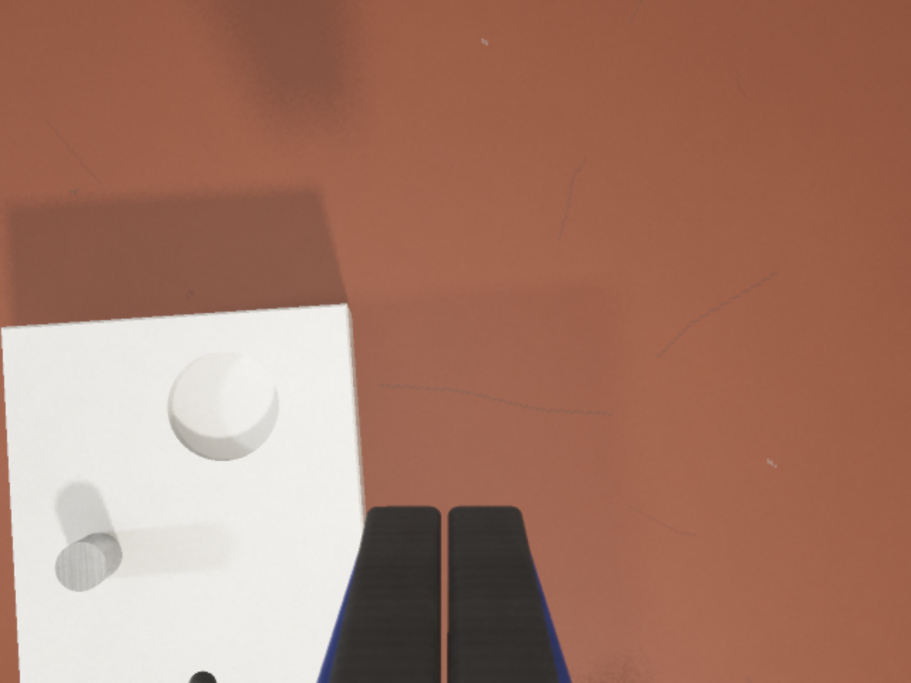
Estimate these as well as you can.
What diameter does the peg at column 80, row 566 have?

0.9 cm

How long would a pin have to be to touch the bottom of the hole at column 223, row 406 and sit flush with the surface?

0.4 cm

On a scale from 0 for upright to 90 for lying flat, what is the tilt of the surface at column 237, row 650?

90 degrees

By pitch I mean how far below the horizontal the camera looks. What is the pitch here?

84 degrees

